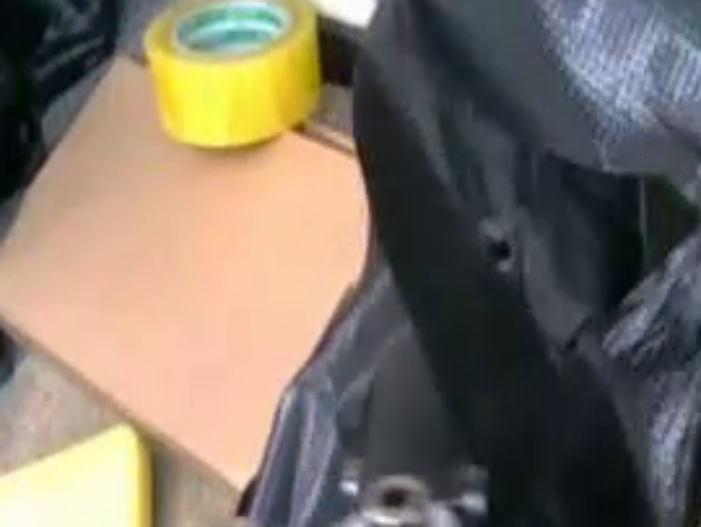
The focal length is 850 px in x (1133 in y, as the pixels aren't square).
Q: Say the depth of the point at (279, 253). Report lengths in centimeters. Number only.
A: 59.1
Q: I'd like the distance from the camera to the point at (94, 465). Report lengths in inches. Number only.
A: 23.7
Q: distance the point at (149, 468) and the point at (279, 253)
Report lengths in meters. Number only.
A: 0.143
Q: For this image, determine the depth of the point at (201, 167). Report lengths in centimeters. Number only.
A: 65.9
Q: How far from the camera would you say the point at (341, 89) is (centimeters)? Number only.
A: 68.1
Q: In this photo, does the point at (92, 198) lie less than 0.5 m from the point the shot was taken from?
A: no
